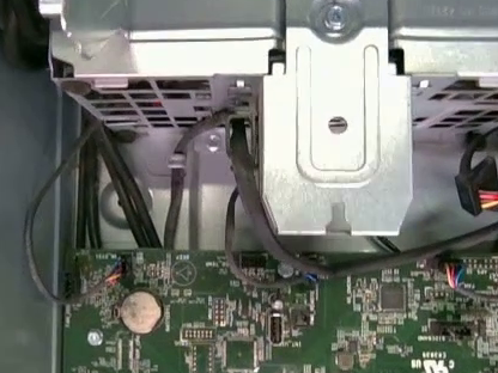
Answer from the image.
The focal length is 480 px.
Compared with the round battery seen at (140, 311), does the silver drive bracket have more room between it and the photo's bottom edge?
Yes.

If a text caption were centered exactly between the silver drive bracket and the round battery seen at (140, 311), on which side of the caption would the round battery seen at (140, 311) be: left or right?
Left.

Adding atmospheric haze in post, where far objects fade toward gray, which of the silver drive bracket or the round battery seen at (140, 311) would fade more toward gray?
The round battery.

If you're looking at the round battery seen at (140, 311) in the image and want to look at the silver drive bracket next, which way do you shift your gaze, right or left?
Right.

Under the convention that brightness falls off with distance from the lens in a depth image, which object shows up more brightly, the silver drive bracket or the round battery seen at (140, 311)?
The silver drive bracket.

